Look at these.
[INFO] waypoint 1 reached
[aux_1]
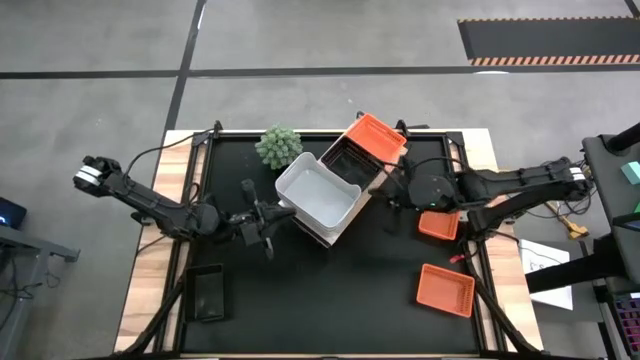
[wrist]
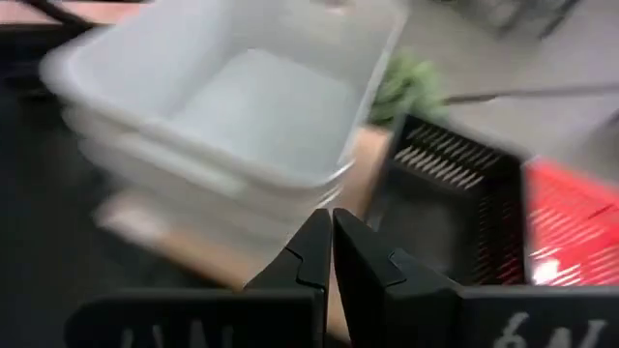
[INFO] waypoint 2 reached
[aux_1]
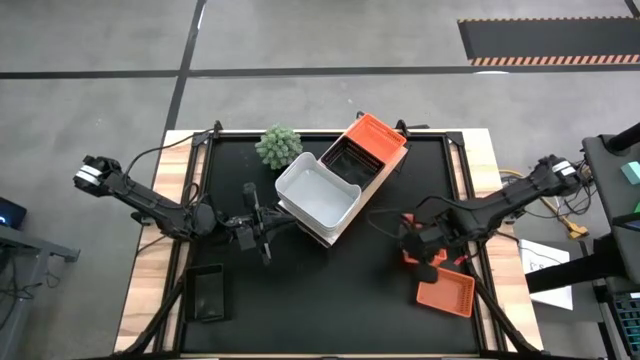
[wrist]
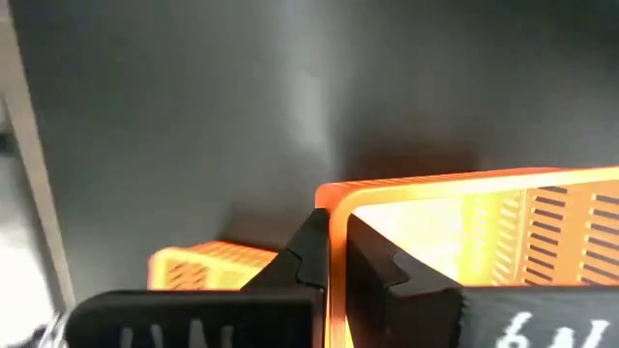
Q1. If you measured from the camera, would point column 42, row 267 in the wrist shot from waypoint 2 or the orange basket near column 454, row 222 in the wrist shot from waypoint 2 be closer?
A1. the orange basket near column 454, row 222 in the wrist shot from waypoint 2

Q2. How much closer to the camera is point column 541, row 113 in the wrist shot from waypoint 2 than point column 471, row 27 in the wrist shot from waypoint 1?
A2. 227.7 centimetres

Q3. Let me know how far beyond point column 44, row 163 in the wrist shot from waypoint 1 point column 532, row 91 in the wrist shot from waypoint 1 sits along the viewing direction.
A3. 165.4 centimetres

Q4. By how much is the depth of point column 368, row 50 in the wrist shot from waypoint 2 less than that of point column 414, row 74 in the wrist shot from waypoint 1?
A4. 26.9 centimetres

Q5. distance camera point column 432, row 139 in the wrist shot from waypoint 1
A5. 32.4 centimetres

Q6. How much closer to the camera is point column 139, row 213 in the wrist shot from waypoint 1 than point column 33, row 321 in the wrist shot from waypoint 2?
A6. 5.0 centimetres

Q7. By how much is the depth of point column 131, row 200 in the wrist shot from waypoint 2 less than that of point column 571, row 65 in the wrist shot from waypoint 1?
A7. 210.4 centimetres

